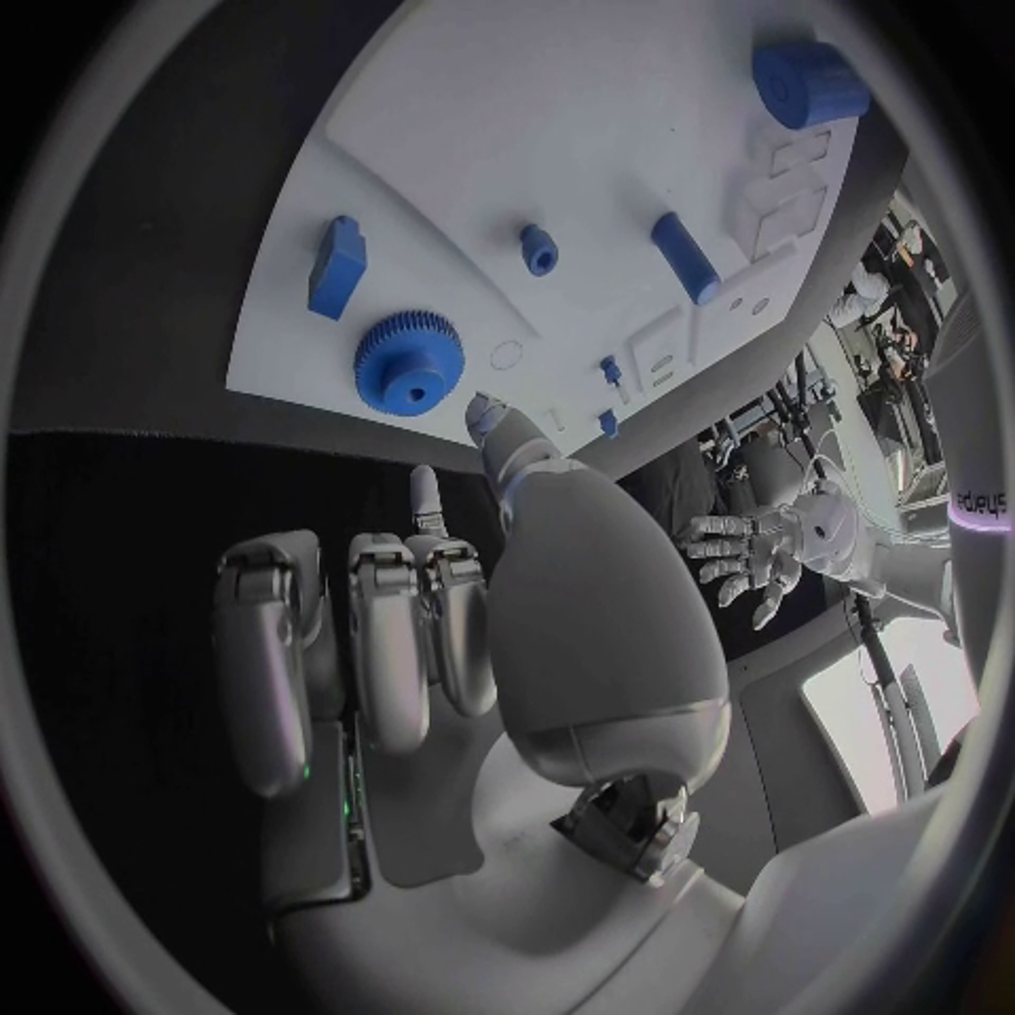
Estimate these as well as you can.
Planning a pinch grasp on the toothed blue gear: how wide is it? A rough figure will do. 5 centimeters.
Depth reading at the toothed blue gear? A rough figure will do. 12 centimeters.
Camera distance of the small blue block? A rough figure will do. 7 centimeters.
